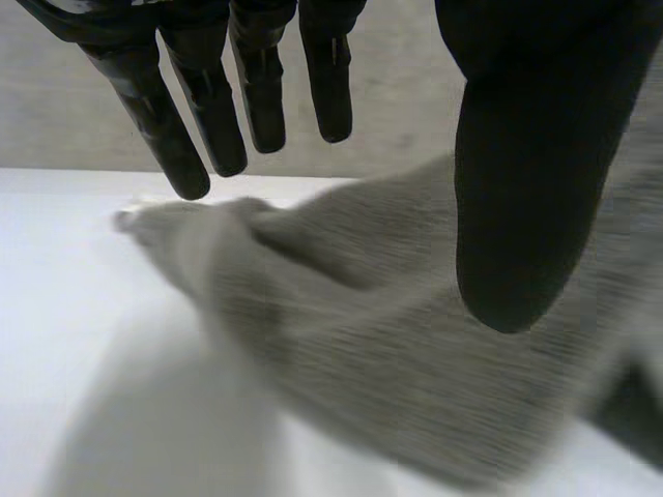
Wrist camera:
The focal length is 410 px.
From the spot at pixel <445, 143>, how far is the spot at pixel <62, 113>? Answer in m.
My estimate is 0.623 metres.
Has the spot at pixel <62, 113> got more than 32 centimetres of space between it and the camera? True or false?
true
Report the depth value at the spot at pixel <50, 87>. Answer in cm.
57.9 centimetres.
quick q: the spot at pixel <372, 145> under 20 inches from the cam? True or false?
false
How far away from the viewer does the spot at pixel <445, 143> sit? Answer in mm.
About 741 millimetres.
